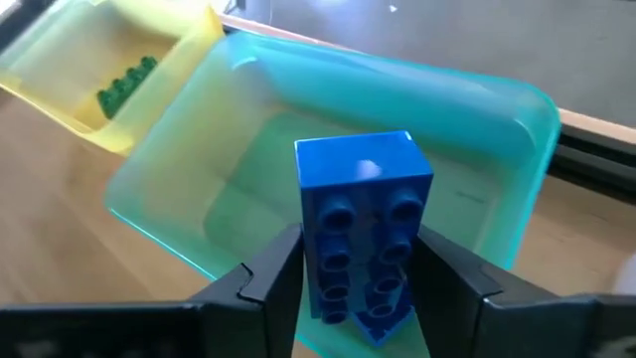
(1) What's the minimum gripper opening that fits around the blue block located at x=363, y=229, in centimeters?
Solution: About 3.0 cm.
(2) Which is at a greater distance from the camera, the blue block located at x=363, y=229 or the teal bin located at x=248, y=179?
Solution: The teal bin is deeper.
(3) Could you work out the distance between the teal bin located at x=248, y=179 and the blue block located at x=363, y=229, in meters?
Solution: Just about 0.164 m.
